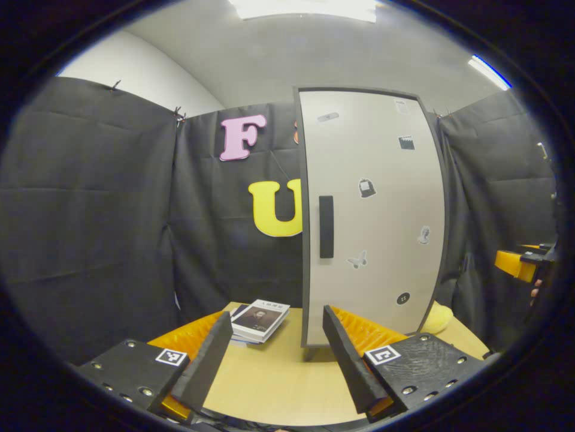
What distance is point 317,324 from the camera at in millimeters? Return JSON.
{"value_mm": 439}
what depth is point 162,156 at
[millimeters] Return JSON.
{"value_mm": 945}
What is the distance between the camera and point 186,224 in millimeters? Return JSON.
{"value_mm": 968}
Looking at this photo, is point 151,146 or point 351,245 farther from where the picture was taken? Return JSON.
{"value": "point 151,146"}
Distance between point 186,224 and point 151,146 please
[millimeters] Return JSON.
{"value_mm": 599}
